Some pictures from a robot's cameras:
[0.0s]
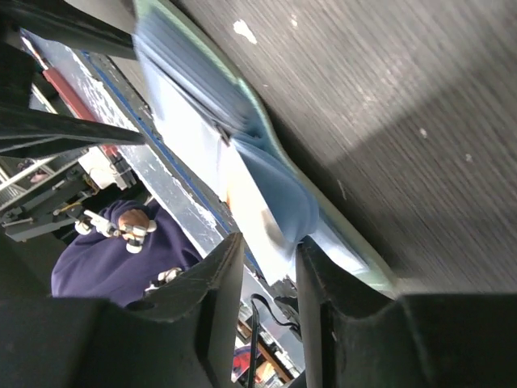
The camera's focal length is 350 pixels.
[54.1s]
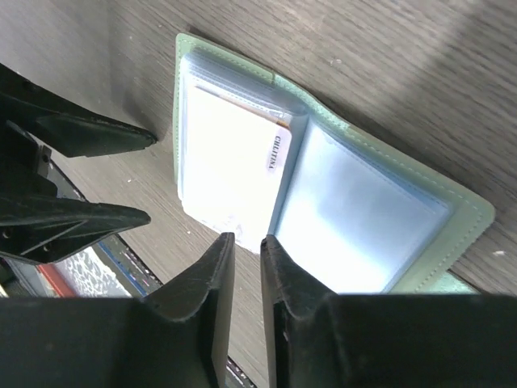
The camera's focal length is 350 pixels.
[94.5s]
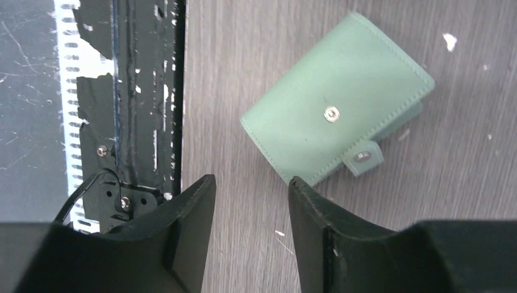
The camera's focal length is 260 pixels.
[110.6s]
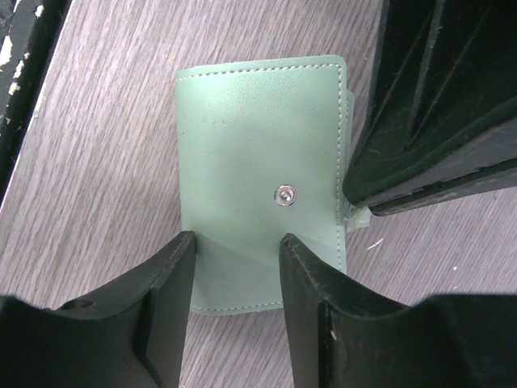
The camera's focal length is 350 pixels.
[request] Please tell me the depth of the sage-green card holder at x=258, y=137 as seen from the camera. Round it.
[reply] Approximately 14 cm
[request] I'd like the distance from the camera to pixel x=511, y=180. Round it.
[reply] Approximately 9 cm
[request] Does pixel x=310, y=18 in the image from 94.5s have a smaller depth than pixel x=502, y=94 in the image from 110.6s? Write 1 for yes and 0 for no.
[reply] 0
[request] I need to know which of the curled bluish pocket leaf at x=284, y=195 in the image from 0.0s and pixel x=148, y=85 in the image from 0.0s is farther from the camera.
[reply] Pixel x=148, y=85 in the image from 0.0s
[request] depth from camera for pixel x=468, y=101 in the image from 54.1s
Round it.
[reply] Approximately 11 cm
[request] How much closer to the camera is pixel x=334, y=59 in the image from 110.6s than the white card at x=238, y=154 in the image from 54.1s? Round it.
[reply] 3 cm
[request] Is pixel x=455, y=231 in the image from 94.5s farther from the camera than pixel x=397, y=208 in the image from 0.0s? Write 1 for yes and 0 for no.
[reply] 0
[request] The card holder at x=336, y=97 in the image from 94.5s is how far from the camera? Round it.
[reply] Approximately 16 cm
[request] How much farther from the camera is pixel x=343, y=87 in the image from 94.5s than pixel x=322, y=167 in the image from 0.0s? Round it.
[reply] 3 cm
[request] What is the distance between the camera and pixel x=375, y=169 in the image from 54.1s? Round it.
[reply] Approximately 13 cm
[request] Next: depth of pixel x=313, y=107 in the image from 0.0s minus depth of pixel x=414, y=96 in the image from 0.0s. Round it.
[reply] Approximately 3 cm
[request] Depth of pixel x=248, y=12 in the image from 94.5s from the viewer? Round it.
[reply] Approximately 20 cm
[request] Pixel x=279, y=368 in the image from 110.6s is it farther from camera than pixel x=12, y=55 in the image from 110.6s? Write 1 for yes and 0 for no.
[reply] 1
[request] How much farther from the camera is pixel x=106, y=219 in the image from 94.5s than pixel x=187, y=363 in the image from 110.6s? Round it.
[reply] 8 cm
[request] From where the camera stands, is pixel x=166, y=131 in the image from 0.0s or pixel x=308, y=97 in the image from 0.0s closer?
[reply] Pixel x=308, y=97 in the image from 0.0s
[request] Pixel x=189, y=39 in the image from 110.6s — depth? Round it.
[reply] Approximately 15 cm
